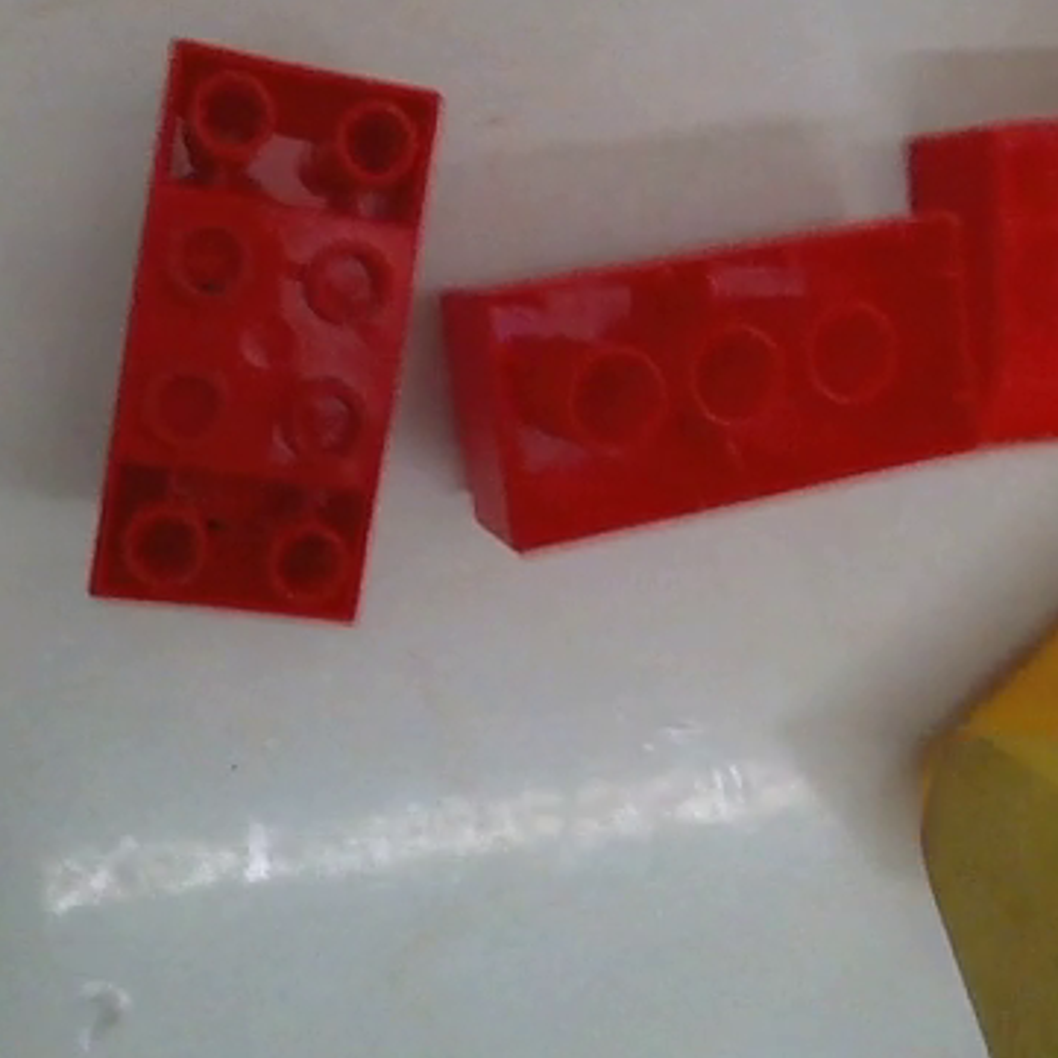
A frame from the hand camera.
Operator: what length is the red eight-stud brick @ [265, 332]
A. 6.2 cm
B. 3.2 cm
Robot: A
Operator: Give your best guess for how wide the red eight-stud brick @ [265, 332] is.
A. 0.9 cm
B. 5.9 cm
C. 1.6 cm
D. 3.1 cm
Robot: D
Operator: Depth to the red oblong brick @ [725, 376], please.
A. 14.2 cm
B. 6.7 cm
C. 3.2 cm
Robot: A
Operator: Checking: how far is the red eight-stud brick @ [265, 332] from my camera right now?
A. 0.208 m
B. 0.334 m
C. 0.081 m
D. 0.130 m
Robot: D
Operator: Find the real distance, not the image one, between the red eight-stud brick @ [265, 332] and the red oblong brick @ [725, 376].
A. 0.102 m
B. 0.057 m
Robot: B
